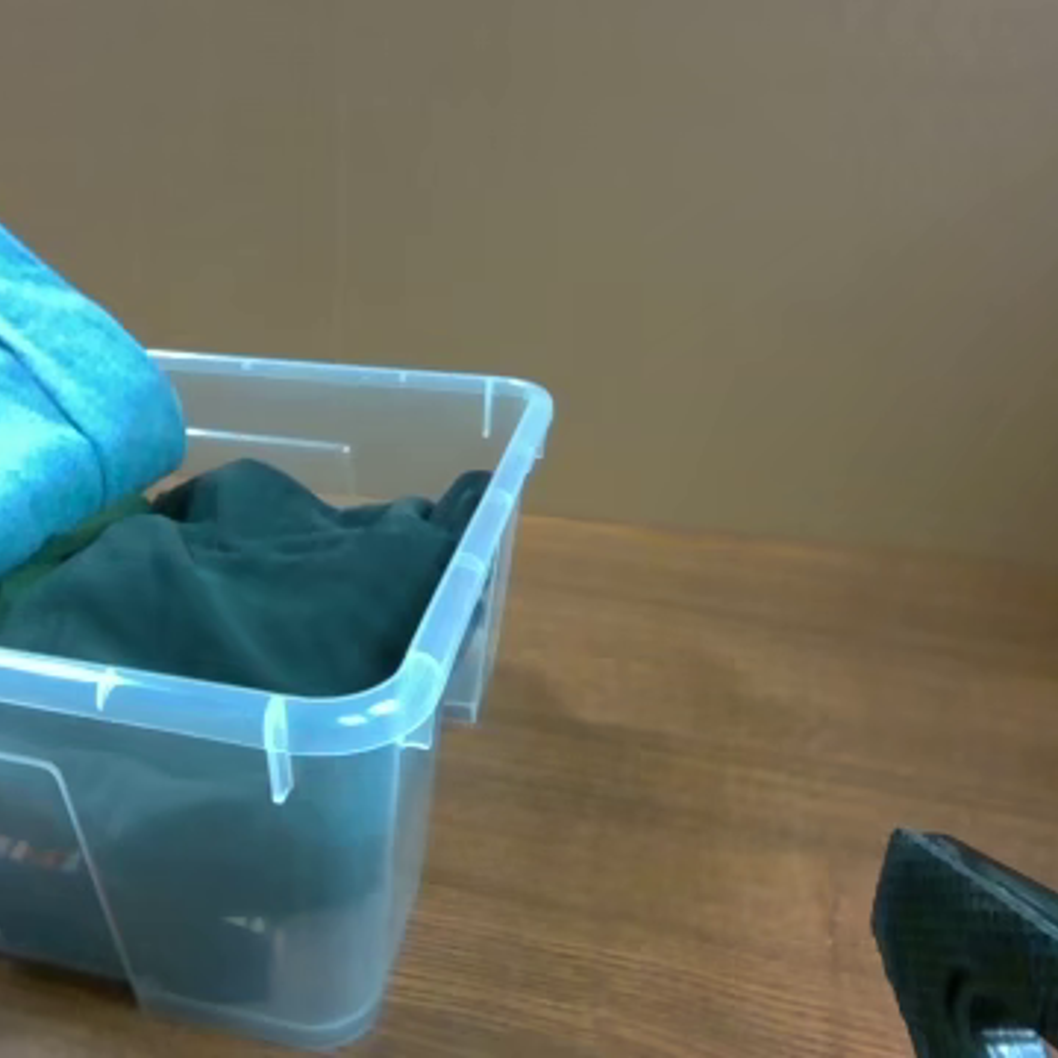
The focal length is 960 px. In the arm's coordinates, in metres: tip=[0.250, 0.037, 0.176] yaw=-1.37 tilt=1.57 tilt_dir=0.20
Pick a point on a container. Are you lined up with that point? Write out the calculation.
Container: pixel (201, 871)
Going straight down, the gripper lands: below the image
Offset right in the image ≈ -0.062 m
Offset up in the image ≈ 0.118 m
Image right, in the arm's axes = (cos(yaw), sin(yaw)) = (cos(-1.37), sin(-1.37)) = (0.199, -0.980)
Image up, in the arm's axes = (-sin(yaw), cos(yaw)) = (0.980, 0.199)
Move = offset right × image right + offset up × image up = -0.062 × (0.199, -0.980) + 0.118 × (0.980, 0.199) = (0.103, 0.084) m
Target = tip + move = (0.250, 0.037) + (0.103, 0.084) = (0.353, 0.121) m
Length of the move = √(0.103² + 0.084²) = 0.133 m
Lined up (within 0.02 m)? 0.133 ≥ 0.02, so no
